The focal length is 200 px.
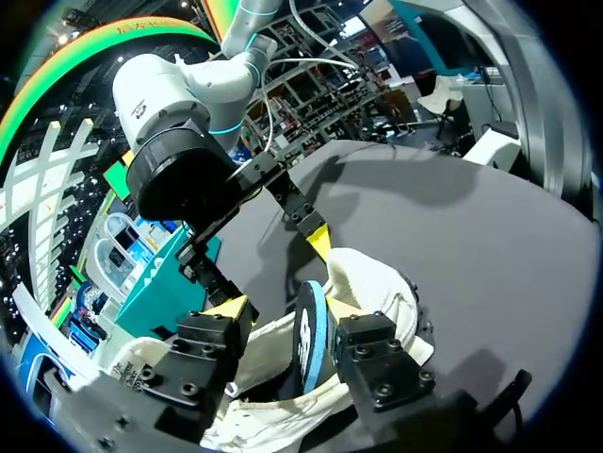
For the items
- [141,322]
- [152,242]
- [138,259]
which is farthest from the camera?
[152,242]

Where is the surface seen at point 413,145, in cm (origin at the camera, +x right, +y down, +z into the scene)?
(131.4, -88.8, 180.7)

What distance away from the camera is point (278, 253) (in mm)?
401

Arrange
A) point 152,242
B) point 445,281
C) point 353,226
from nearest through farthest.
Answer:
1. point 445,281
2. point 353,226
3. point 152,242

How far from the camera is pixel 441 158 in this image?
11.34 inches

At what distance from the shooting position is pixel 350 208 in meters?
0.36

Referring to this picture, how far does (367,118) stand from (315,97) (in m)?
0.73

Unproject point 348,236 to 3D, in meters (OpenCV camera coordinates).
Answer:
(0.085, 0.017, 0.310)

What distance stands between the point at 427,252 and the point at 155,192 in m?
0.26

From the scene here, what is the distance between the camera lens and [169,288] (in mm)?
349

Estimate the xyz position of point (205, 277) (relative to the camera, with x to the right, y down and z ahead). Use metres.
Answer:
(-0.084, 0.049, 0.172)

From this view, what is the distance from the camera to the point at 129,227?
4.25 m

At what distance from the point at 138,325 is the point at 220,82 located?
578 mm

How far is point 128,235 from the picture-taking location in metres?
4.11

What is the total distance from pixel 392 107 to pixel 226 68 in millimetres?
2700

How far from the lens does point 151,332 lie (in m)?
0.38

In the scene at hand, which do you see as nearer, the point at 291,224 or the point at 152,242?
the point at 291,224

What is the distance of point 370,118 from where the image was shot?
2.20m

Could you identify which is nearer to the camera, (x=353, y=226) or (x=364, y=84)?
(x=353, y=226)

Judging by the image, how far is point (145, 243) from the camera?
4.58 metres

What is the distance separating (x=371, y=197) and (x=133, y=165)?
35.4 cm

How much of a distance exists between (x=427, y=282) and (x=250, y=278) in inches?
12.70

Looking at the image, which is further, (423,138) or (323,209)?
(423,138)
